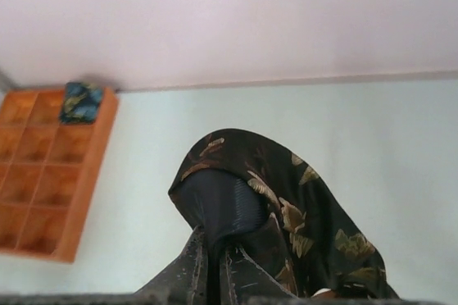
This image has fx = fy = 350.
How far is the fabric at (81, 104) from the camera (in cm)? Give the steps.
True span ~ 7.9 cm
Opposite edges: (78, 123), (85, 83)
Span in pixels = sqrt((85 - 78)**2 + (123 - 83)**2) = 41 px
Distance = focal length * true span / span in pixels = 350 * 7.9 / 41 = 67.4 cm
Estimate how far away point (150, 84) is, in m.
0.723
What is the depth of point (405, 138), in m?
0.559
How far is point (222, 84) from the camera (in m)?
0.691
